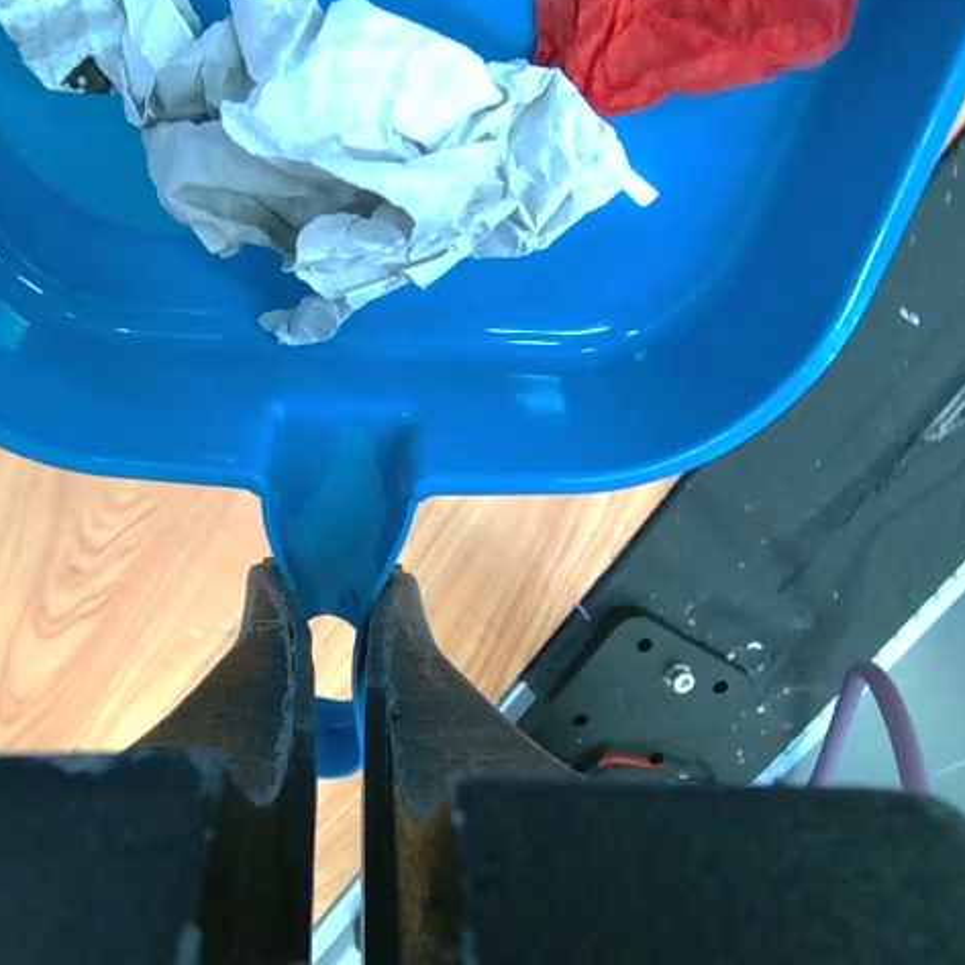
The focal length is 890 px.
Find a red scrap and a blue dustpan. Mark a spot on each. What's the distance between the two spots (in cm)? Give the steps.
Red scrap: pixel (645, 41), depth ≈ 10.0 cm
Blue dustpan: pixel (586, 364), depth ≈ 12.1 cm
Offset in the image plane ≈ 3.4 cm
Depth offset = 12.1 − 10.0 = 2.1 cm
Straight-line distance = √(offset in the image plane² + depth offset²) = √(3.4² + 2.1²) = 4.0 cm
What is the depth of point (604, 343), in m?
0.121
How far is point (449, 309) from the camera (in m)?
0.122
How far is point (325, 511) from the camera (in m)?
0.122
